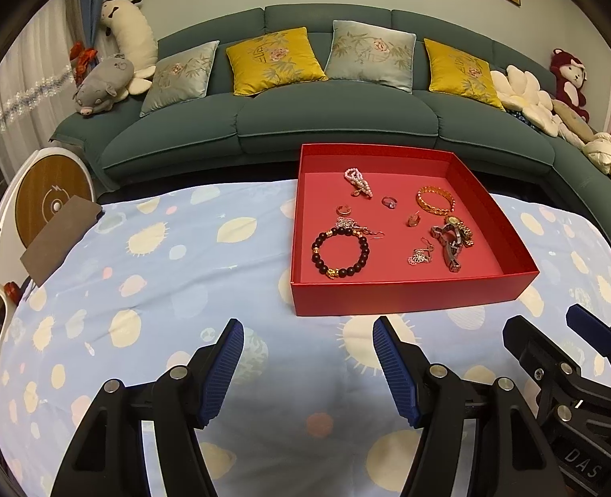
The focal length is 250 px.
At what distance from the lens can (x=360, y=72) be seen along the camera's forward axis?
35.64 inches

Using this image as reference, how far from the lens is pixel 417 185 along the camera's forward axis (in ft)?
1.099

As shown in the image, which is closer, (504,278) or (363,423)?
(363,423)

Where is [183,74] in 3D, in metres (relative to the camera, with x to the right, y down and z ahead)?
(-0.603, -0.867, 0.886)

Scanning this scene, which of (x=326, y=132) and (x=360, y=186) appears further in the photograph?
(x=326, y=132)

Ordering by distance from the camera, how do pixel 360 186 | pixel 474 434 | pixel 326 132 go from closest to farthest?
1. pixel 474 434
2. pixel 360 186
3. pixel 326 132

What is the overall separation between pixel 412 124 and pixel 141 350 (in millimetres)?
895

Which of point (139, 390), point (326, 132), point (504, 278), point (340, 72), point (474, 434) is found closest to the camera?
point (139, 390)

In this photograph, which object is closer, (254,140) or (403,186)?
(403,186)

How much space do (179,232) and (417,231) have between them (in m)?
0.297

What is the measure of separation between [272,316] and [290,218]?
0.419ft

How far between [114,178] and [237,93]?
68.7cm

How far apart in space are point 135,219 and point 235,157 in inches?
23.60

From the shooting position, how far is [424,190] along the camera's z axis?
1.053ft

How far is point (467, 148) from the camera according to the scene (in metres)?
0.707

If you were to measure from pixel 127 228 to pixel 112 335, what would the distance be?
0.600 feet

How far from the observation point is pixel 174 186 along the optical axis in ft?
3.279

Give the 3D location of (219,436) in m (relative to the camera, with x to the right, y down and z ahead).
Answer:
(-0.066, 0.138, 0.137)

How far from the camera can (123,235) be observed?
300mm

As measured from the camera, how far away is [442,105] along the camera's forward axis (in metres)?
0.747

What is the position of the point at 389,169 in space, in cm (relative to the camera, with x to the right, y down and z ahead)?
(12.8, -12.2, 35.0)

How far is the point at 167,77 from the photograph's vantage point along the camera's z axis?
0.893 metres

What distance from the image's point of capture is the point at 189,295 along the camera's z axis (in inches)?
8.93
